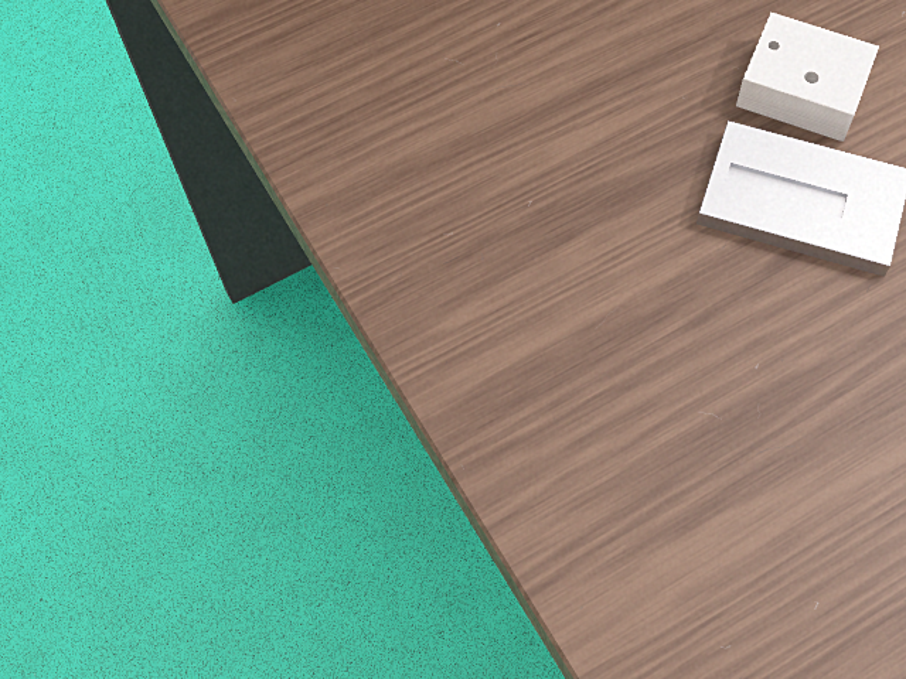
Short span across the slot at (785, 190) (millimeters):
18
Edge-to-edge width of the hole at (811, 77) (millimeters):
9
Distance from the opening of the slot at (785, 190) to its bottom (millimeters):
4
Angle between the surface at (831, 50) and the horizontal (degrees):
0
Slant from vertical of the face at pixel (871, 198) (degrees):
90
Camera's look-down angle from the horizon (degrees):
64
